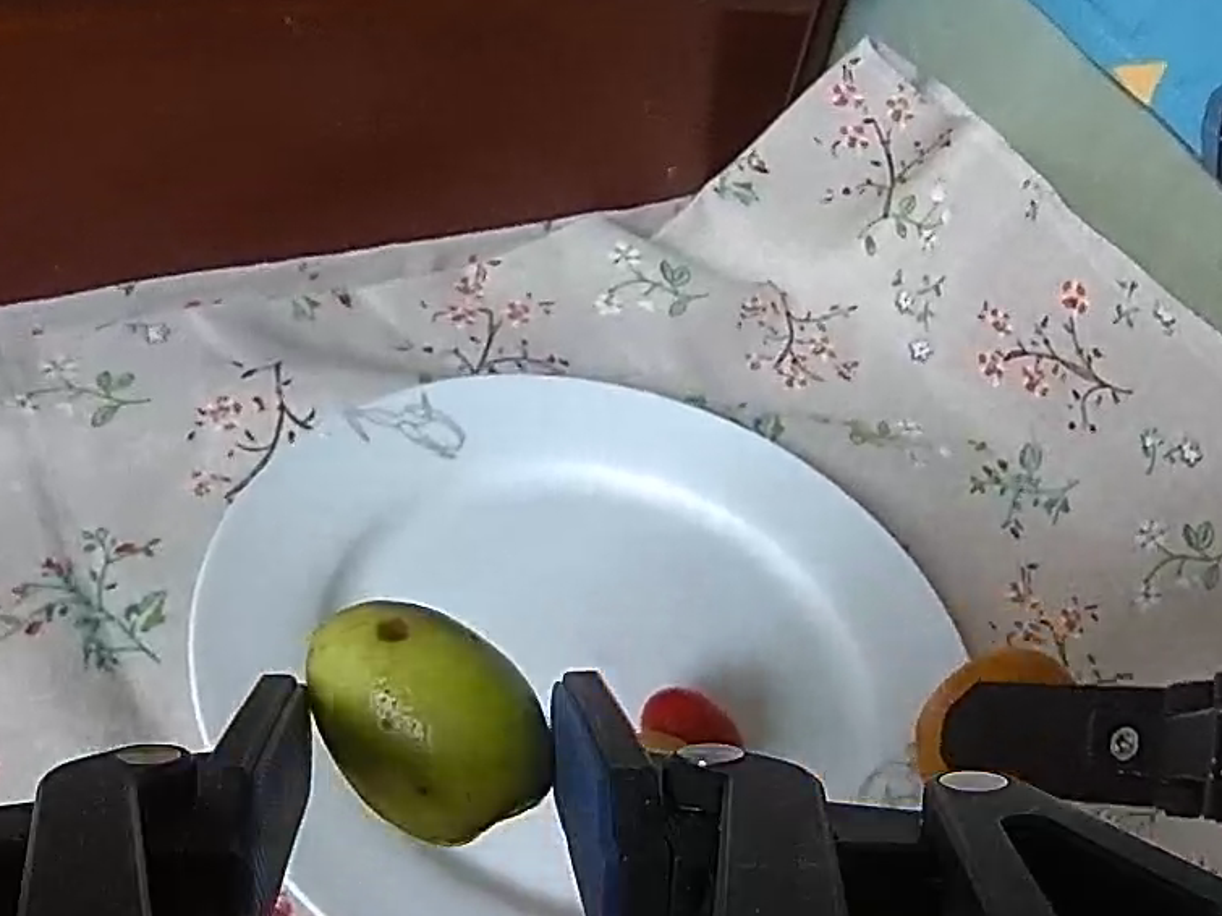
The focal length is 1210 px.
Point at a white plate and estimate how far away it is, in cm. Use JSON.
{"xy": [640, 539], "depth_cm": 33.8}
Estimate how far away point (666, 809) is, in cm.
10.5
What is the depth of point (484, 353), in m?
0.395
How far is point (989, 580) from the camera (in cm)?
35.3
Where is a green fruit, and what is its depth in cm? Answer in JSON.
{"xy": [423, 708], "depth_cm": 14.0}
